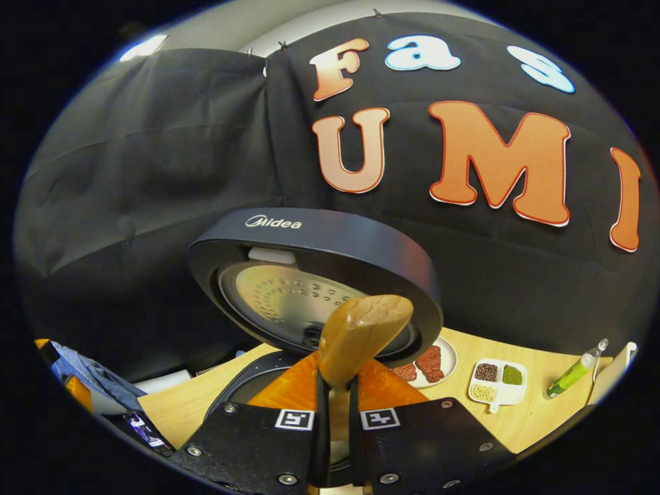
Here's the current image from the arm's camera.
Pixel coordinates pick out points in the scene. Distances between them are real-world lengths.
**Question:** Now find how far the spot at (352, 393) is from the spot at (471, 370).
**Answer:** 50.0 centimetres

**Question:** Looking at this photo, is the spot at (352, 393) or the spot at (390, 248) farther from where the picture was taken?
**Answer:** the spot at (390, 248)

**Question:** camera to the spot at (342, 218) distance pls
**Answer:** 12.1 centimetres

